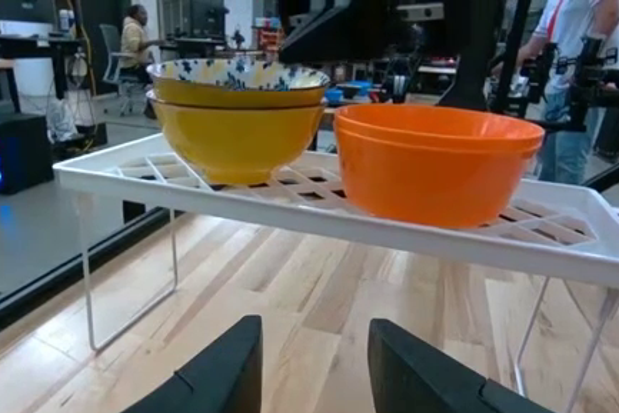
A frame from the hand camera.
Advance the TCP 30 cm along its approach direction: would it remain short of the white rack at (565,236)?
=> No.
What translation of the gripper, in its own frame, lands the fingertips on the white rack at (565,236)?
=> Right: 151 mm, down: 21 mm, forward: 157 mm.
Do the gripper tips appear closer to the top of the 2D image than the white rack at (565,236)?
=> No.
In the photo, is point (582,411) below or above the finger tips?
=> Below.
